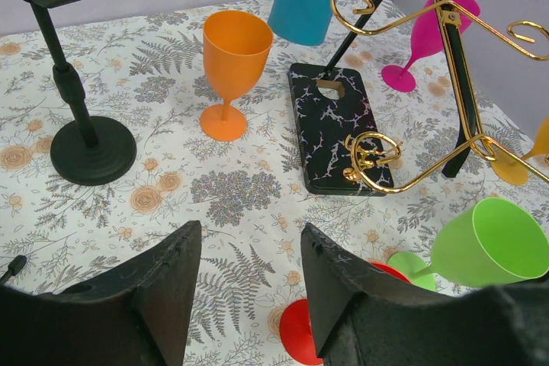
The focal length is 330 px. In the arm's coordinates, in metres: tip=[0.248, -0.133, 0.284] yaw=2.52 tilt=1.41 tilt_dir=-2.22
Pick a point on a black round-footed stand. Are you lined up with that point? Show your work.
Black round-footed stand: pixel (94, 142)
Where the gripper would land, going straight down: (208, 321)
Offset right in the picture ≈ -0.170 m
Offset up in the picture ≈ 0.212 m
Picture right, in the arm's axes = (cos(yaw), sin(yaw)) = (cos(2.52), sin(2.52)) = (-0.813, 0.582)
Picture up, in the arm's axes = (-sin(yaw), cos(yaw)) = (-0.582, -0.813)
Move = offset right * picture right + offset up * picture up = -0.170 * (-0.813, 0.582) + 0.212 * (-0.582, -0.813) = (0.015, -0.271) m
Target = tip + move = (0.248, -0.133) + (0.015, -0.271) = (0.263, -0.404) m
Length of the move = sqrt(0.015^2 + (-0.271)^2) = 0.271 m
Lined up (within 0.02 m)? 0.271 >= 0.02, so no
